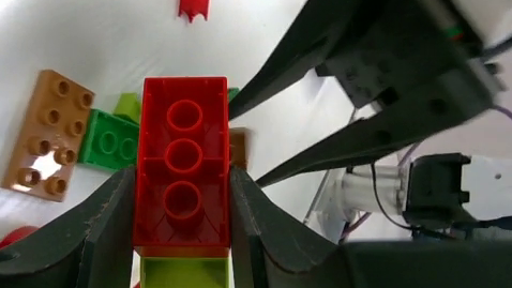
Does the green brick at (109, 144) need moving right or left to be centred horizontally in the frame?

Right.

Is the orange-brown studded brick at (55, 120) skinnier than 50 millimetres?

Yes.

How do I get the green brick at (109, 144) to the location of the orange-brown studded brick at (55, 120)? Answer in camera directions: left/right, up/down, forward/back. No need to be exact.

Left 22 millimetres, up 13 millimetres, back 30 millimetres.

